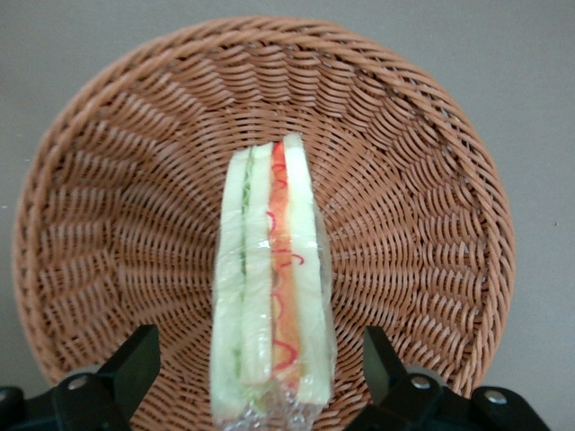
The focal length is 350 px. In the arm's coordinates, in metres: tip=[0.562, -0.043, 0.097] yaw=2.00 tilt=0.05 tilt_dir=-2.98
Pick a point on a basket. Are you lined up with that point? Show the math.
Basket: at (422, 162)
Going straight down, the gripper lands at: (264, 331)
Gap right in the image ≈ 0.096 m
Gap up in the image ≈ 0.080 m
Image right, in the arm's axes = (cos(yaw), sin(yaw)) = (cos(2.00), sin(2.00)) = (-0.416, 0.909)
Image up, in the arm's axes = (-sin(yaw), cos(yaw)) = (-0.909, -0.416)
Move = gap right · image right + gap up · image up = 0.096 · (-0.416, 0.909) + 0.080 · (-0.909, -0.416) = (-0.113, 0.054) m
New position = tip + move = (0.562, -0.043) + (-0.113, 0.054) = (0.449, 0.011) m
Length of the move = √((-0.113)² + 0.054²) = 0.125 m
Lined up (within 0.02 m)? 0.125 ≥ 0.02, so no
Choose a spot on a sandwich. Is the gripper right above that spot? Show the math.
Sandwich: at (269, 296)
Going straight down, the gripper lands at: (264, 331)
Gap right in the image ≈ 0.003 m
Gap up in the image ≈ 0.022 m
Image right, in the arm's axes = (cos(yaw), sin(yaw)) = (cos(2.00), sin(2.00)) = (-0.416, 0.909)
Image up, in the arm's axes = (-sin(yaw), cos(yaw)) = (-0.909, -0.416)
Move = gap right · image right + gap up · image up = 0.003 · (-0.416, 0.909) + 0.022 · (-0.909, -0.416) = (-0.021, -0.006) m
New position = tip + move = (0.562, -0.043) + (-0.021, -0.006) = (0.541, -0.049) m
Length of the move = √((-0.021)² + (-0.006)²) = 0.022 m
Lined up (within 0.02 m)? 0.022 ≥ 0.02, so no
